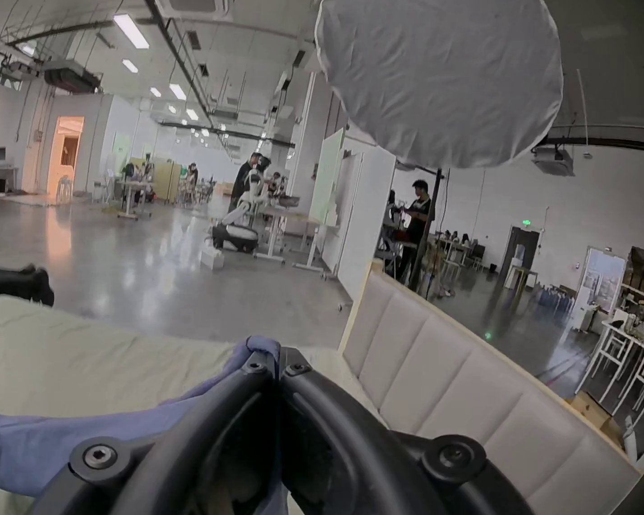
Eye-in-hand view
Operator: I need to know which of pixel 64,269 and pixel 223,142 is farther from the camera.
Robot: Pixel 223,142.
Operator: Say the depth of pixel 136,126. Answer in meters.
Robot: About 5.24 m.
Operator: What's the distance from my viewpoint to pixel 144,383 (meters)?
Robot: About 0.53 m.
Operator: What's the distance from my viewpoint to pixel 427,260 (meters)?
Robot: About 4.21 m.
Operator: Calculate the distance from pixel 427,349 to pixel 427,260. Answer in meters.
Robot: About 3.95 m.
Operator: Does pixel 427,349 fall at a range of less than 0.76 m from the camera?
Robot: Yep.
